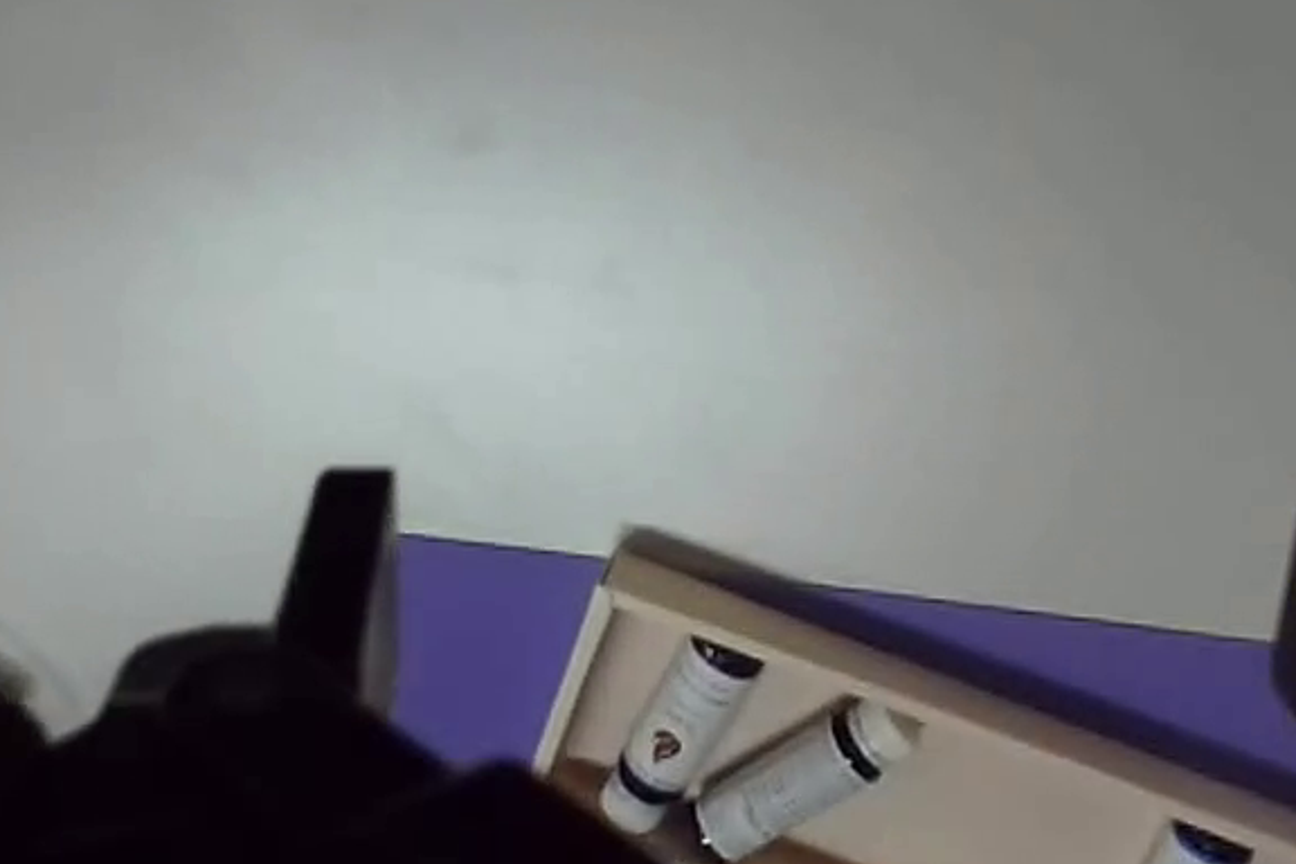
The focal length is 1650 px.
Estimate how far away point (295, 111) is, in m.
0.508
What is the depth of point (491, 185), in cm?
50.1
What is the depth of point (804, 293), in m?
0.492
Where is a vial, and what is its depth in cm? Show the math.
Pixel: (826, 763)
Endpoints: (698, 834), (901, 717)
Apparent span = √((901 - 698)² + (834 - 717)²) = 234 px
Physical span ≈ 7.7 cm
Depth = focal length · physical span / apparent span = 1650 · 7.7 / 234 = 54.3 cm
